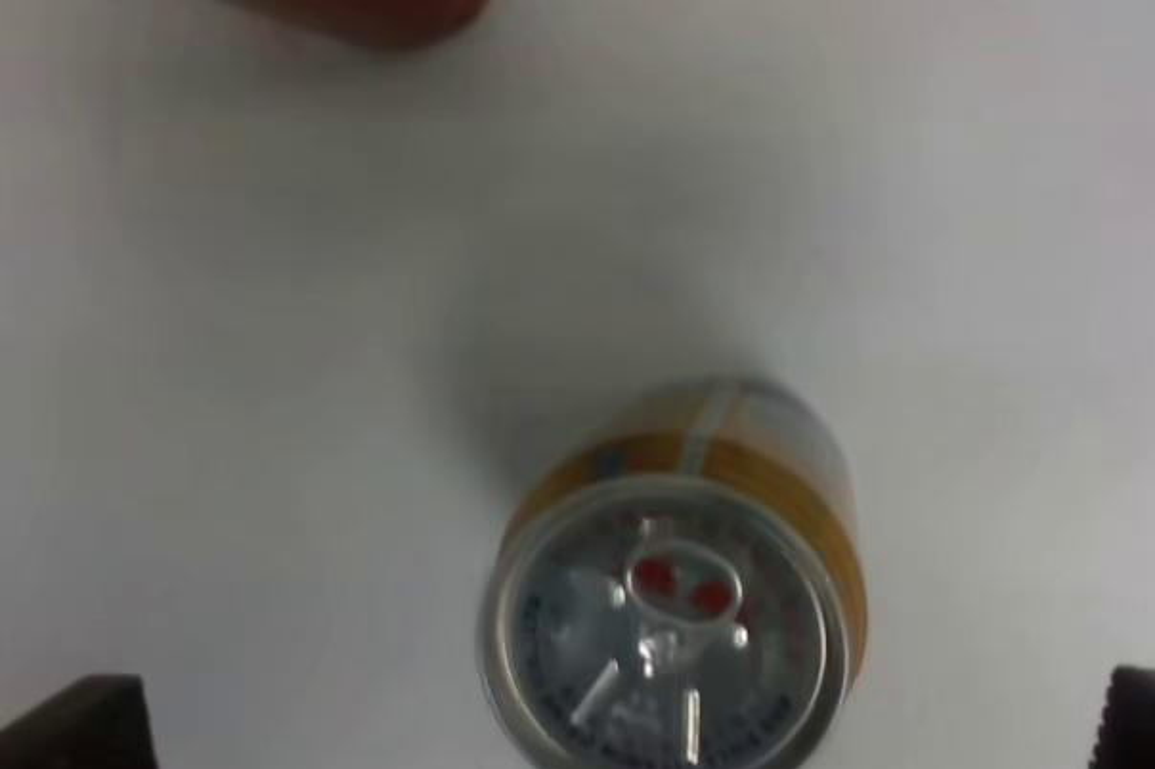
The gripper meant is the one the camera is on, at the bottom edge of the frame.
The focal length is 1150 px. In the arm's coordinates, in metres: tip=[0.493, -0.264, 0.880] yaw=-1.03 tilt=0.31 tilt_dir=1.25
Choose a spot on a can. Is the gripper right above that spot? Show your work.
Can: at (668, 605)
Spot straight below the gripper: (721, 594)
Error right in the picture ≈ -0.009 m
Error up in the picture ≈ -0.003 m
Picture right, in the arm's axes = (cos(yaw), sin(yaw)) = (cos(-1.03), sin(-1.03)) = (0.515, -0.857)
Picture up, in the arm's axes = (-sin(yaw), cos(yaw)) = (0.857, 0.515)
Move = error right * picture right + error up * picture up = -0.009 * (0.515, -0.857) + (-0.003) * (0.857, 0.515) = (-0.007, 0.006) m
Target = tip + move = (0.493, -0.264) + (-0.007, 0.006) = (0.486, -0.258) m
Distance to move = sqrt((-0.007)^2 + 0.006^2) = 0.009 m
Lined up (within 0.02 m)? 0.009 < 0.02, so yes
